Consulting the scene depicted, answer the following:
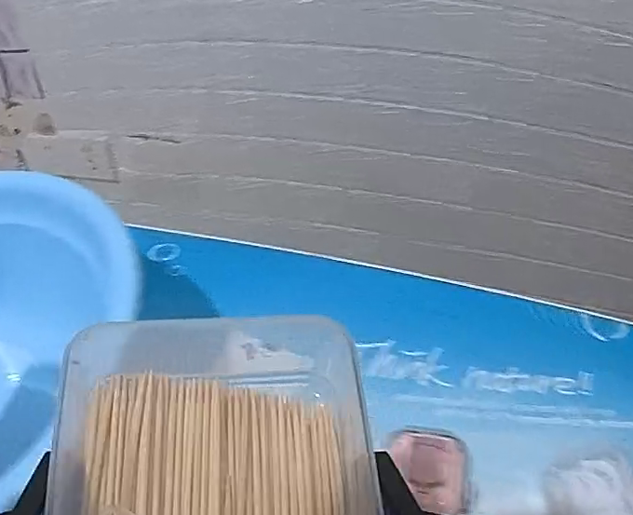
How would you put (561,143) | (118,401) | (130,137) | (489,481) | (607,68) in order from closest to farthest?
(118,401) < (489,481) < (607,68) < (561,143) < (130,137)

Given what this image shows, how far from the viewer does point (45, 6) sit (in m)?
0.727

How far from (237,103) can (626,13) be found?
0.549m

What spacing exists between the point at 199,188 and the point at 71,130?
24.5 cm

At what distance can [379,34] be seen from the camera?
686 millimetres

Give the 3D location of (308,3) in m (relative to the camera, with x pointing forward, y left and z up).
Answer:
(0.676, 0.000, 0.323)

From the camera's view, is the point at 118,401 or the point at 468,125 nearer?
the point at 118,401

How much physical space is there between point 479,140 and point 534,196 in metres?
0.123

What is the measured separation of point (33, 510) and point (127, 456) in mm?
20

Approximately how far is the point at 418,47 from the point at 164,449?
0.681 m

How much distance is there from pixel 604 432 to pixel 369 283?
17.8 centimetres

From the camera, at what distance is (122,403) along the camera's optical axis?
0.102 meters

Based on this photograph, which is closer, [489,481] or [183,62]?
[489,481]

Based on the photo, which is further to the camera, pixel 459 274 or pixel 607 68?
pixel 459 274

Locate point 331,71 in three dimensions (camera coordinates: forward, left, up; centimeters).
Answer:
(73.4, -2.6, 24.8)

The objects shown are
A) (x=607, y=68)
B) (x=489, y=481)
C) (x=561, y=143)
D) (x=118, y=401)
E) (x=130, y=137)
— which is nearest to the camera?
(x=118, y=401)

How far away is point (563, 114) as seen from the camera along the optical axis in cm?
69.6

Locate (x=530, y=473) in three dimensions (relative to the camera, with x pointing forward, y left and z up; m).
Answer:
(0.270, -0.116, -0.109)

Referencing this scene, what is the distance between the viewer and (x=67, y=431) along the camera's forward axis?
0.096 metres

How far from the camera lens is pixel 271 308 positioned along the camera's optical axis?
35.7 centimetres

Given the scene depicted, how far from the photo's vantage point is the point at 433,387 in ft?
1.022

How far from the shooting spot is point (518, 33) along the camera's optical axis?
641 millimetres

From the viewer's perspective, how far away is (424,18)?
0.659 meters
